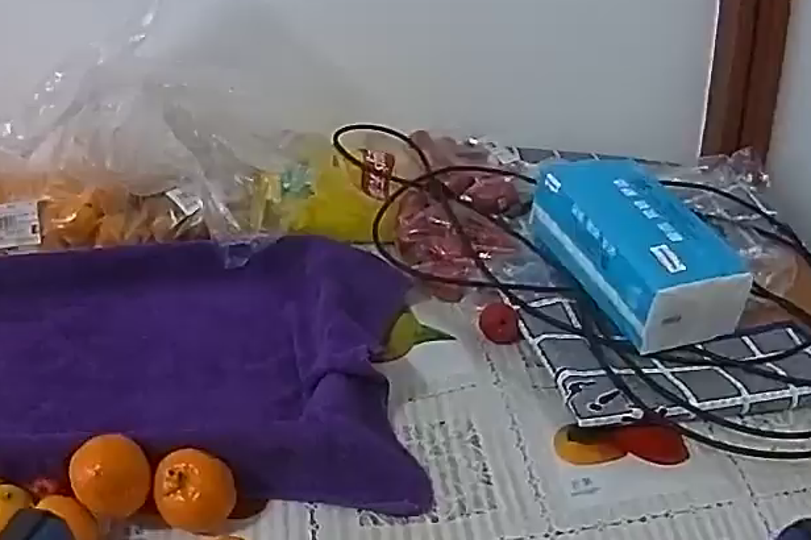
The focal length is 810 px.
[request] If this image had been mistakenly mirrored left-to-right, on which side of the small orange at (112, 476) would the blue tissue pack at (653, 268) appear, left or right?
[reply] left
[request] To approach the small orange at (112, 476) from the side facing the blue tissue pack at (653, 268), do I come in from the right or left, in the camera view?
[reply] right
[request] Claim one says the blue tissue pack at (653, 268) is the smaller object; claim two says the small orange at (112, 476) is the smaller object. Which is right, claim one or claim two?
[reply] claim two
